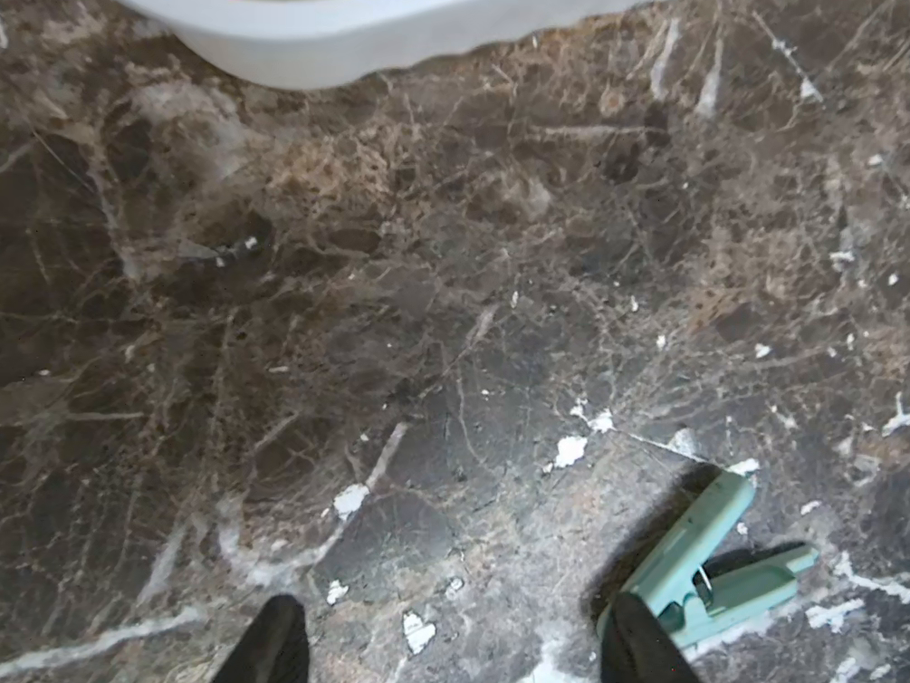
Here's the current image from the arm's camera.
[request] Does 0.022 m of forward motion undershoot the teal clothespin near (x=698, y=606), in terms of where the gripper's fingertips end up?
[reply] Yes
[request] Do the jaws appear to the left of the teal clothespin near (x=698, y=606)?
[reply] Yes
